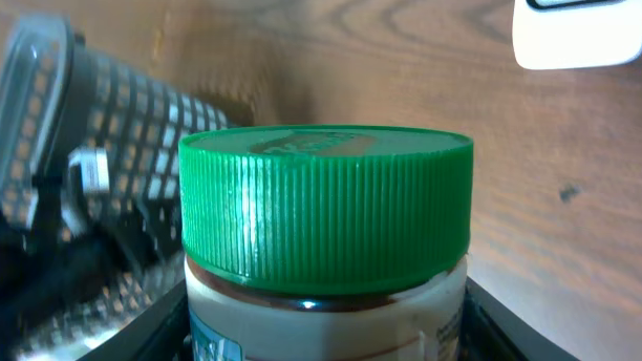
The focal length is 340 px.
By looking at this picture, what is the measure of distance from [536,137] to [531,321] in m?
0.170

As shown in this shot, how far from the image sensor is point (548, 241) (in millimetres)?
308

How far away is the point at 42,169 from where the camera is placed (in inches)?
13.06

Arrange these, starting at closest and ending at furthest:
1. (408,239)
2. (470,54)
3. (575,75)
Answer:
(408,239)
(575,75)
(470,54)

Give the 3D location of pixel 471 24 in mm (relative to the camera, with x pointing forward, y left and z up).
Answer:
(373, -166, 172)

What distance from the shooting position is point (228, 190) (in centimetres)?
6.1

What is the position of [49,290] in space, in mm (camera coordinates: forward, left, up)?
(276, 222, -90)

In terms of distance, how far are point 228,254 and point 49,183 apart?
364mm

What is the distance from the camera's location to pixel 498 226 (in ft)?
1.092

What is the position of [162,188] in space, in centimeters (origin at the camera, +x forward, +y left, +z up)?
(47.1, 22.1, -1.1)

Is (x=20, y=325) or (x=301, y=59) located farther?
(x=301, y=59)

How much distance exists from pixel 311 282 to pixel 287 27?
22.03 inches

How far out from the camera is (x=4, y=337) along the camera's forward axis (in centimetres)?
25.4

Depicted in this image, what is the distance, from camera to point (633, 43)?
0.265m

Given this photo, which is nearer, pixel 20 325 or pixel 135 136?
pixel 20 325

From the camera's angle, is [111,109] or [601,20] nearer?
[601,20]

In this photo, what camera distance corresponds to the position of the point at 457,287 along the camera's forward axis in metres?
0.071

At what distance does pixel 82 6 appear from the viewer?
0.679 meters

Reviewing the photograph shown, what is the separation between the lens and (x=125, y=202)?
429mm

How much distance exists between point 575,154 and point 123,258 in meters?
0.427

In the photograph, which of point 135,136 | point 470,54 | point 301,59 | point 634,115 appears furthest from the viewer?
point 301,59

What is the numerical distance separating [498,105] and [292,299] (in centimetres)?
35.6

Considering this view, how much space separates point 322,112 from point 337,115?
0.027m
